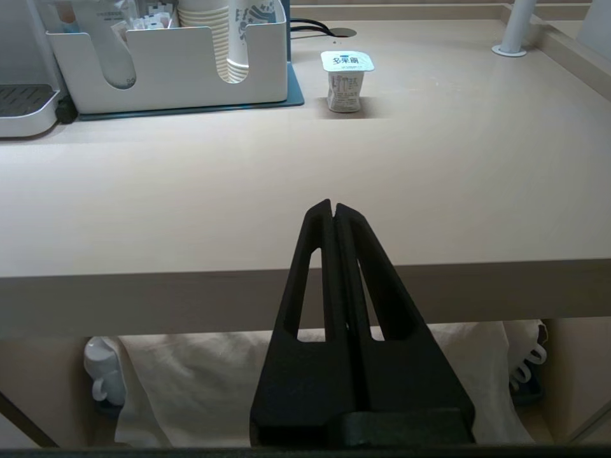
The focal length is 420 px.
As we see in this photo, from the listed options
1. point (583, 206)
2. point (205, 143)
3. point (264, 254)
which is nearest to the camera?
point (264, 254)

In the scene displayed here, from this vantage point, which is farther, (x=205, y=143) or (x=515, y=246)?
(x=205, y=143)

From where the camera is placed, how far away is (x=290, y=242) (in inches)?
14.36

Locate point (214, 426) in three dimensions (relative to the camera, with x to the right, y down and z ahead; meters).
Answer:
(-0.157, 0.341, 0.703)

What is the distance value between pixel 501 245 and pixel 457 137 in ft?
0.619

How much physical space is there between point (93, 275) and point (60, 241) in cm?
5.8

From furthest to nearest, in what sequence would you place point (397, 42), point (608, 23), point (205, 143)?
1. point (397, 42)
2. point (608, 23)
3. point (205, 143)

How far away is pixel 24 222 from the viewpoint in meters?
0.380

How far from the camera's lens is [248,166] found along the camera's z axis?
453mm

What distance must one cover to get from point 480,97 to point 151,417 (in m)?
0.722

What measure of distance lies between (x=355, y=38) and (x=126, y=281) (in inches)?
24.83

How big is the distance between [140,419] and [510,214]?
25.48 inches

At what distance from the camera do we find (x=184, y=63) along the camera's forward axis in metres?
0.506

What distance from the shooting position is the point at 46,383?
1.873ft

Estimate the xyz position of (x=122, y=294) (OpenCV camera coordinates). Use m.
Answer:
(-0.159, 0.057, 0.353)

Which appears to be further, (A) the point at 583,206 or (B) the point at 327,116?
(B) the point at 327,116

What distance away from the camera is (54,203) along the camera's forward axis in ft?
1.322

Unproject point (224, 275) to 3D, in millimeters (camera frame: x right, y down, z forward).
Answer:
(-68, 39, 343)

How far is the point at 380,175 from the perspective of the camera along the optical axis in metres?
0.443

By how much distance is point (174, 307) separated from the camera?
0.370m

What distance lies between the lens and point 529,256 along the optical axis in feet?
1.170

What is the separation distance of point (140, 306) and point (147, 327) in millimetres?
36

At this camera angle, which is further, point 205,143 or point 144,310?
point 205,143
